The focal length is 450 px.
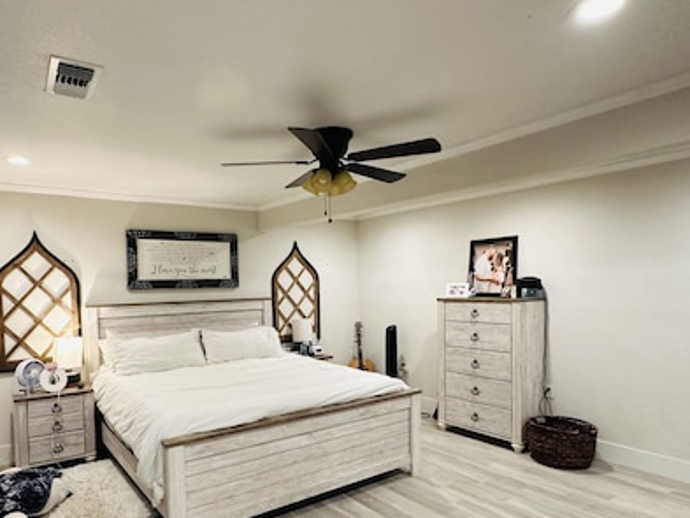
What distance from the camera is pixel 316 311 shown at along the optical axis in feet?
18.9

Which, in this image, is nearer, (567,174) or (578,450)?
(567,174)

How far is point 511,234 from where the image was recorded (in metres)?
4.63

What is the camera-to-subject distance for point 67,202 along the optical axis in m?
3.92

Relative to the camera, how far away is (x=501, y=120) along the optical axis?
295 cm

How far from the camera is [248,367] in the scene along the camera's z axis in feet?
13.2

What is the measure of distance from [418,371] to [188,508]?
3497mm

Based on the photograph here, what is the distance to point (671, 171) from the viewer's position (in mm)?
3764

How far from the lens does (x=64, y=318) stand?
3803mm

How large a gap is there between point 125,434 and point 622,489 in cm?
353

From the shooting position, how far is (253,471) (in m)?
2.59

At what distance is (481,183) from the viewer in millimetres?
3266

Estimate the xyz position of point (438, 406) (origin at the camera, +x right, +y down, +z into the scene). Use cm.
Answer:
(93, 159, 483)

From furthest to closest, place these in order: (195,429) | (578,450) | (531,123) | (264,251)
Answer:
(264,251), (578,450), (531,123), (195,429)

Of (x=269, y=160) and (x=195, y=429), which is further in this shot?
(x=269, y=160)

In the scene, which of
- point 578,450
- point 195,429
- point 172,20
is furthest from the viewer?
point 578,450

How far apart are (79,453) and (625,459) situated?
177 inches

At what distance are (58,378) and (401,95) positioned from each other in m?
3.37

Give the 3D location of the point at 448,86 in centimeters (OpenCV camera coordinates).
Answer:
(48, -84, 244)

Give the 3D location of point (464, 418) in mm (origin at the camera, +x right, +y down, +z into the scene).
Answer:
(1111, 1578, 4463)

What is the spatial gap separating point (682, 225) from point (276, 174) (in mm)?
3027

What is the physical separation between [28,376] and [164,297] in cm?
150

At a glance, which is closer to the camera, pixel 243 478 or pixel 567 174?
pixel 243 478
